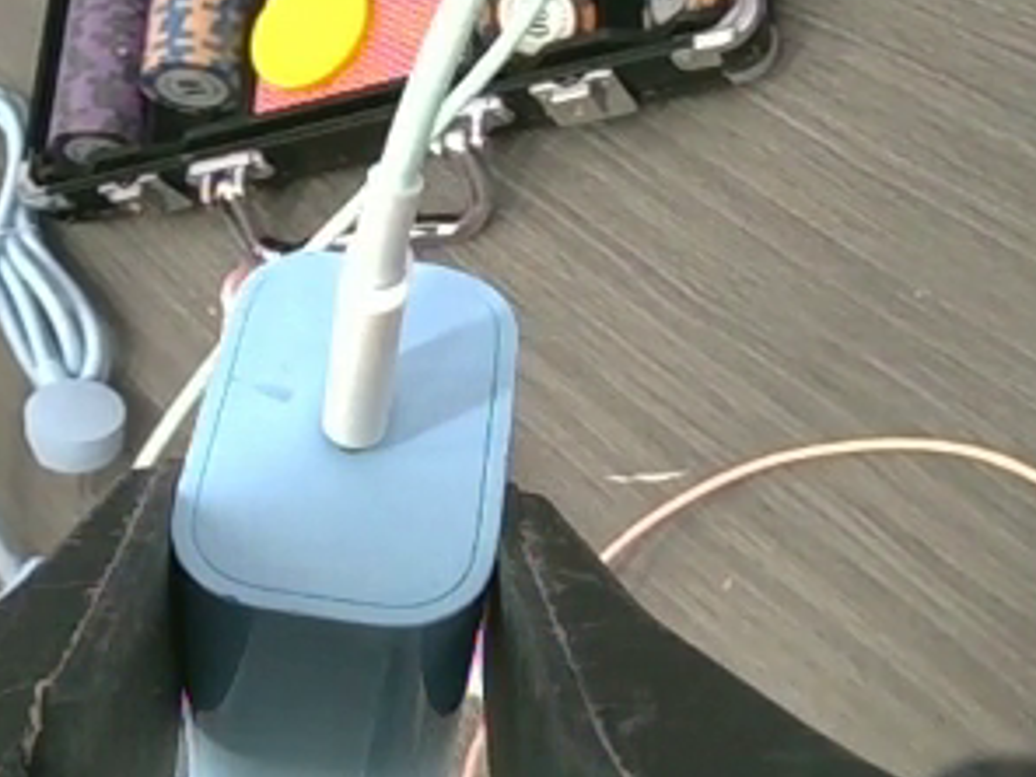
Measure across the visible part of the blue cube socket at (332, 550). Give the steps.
Real span ≈ 2.6 cm
Edges: (174, 526), (489, 575)
Span in the image = √((489 - 174)² + (575 - 526)²) = 319 px
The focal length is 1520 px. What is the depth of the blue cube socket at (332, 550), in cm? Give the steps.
Depth = focal length × real span / span in the image = 1520 × 2.6 / 319 = 12.4 cm
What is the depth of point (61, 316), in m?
0.57
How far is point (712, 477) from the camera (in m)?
0.45
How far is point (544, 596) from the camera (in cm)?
11.0
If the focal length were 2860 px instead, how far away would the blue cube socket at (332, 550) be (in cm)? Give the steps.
Depth = focal length × real span / span in the image = 2860 × 2.6 / 319 = 23.3 cm
